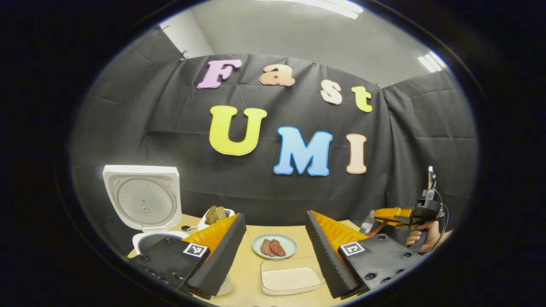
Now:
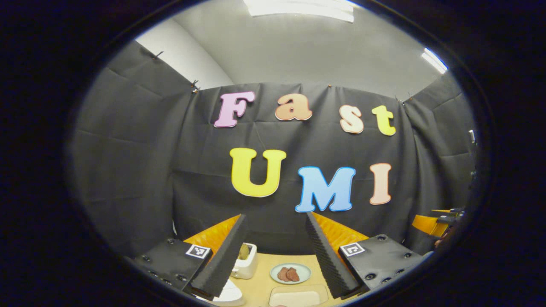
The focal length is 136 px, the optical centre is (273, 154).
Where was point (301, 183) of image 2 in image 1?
[280, 142]
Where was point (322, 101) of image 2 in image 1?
[305, 73]
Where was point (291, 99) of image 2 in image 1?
[276, 68]
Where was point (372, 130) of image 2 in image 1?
[350, 104]
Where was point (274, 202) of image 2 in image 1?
[252, 161]
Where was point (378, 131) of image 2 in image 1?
[355, 106]
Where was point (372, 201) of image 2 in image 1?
[348, 169]
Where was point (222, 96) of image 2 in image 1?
[210, 62]
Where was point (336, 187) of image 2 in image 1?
[314, 150]
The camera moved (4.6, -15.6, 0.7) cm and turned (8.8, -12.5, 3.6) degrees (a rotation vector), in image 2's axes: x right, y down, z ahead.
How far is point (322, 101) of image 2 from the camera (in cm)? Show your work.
In image 1: (305, 73)
Lens distortion: too large to triangulate
Depth by eye ≈ 88.3 cm
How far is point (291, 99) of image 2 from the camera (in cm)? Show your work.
In image 1: (276, 68)
Lens distortion: too large to triangulate
Depth by eye ≈ 93.2 cm
